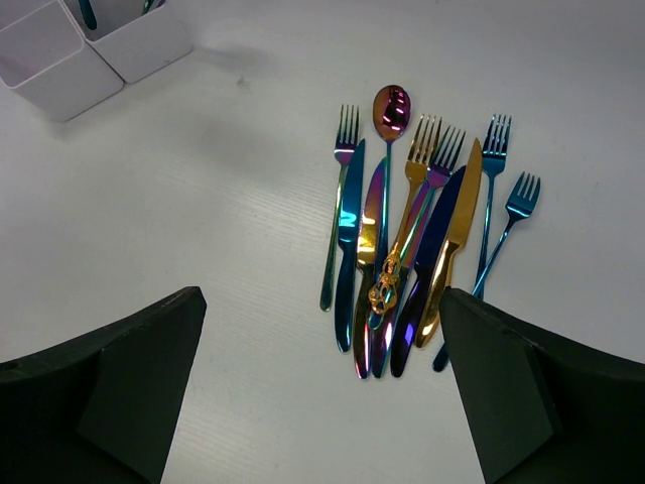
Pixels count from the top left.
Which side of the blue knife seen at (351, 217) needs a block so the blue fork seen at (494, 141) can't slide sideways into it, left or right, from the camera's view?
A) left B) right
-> B)
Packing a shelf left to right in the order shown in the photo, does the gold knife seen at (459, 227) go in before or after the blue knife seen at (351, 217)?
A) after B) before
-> A)
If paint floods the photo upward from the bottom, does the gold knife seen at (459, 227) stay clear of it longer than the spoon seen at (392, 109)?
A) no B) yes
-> A)
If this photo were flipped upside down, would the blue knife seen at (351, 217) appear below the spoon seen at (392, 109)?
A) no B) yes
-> A)
